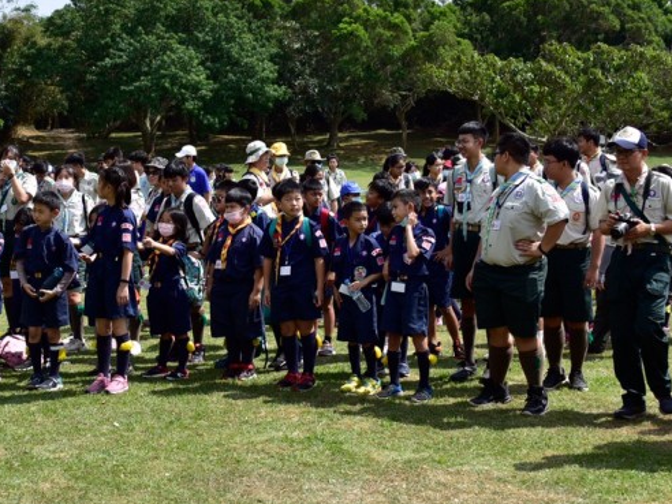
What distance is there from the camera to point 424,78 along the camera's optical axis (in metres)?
49.5

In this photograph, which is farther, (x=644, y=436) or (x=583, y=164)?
(x=583, y=164)

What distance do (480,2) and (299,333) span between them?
52.0 metres

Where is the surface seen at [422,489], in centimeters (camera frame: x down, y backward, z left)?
(142, -613, -51)

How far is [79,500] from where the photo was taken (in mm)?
5842

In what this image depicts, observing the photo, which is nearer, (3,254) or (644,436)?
(644,436)

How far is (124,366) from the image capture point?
8.89 m

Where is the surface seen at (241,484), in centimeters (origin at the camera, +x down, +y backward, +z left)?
(141, -618, 58)

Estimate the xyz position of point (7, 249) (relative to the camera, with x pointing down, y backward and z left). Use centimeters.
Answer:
(-3, -1092, 362)

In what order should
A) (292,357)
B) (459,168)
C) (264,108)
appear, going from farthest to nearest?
1. (264,108)
2. (459,168)
3. (292,357)

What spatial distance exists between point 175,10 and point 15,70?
349 inches

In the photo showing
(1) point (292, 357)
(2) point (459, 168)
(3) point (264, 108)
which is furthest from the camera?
(3) point (264, 108)

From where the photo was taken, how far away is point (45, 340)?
8.88m

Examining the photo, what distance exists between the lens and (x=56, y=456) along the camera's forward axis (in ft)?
22.0

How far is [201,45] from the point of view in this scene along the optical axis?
47.2 meters

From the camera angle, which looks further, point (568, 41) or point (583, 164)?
point (568, 41)

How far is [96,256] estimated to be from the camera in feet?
28.9

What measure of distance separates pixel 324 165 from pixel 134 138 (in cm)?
4134

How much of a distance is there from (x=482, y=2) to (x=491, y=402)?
5254 cm

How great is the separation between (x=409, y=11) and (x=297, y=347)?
159ft

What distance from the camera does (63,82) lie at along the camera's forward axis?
4706 cm

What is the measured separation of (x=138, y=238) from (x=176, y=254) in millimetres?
428

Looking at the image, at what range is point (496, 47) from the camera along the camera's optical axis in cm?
5577
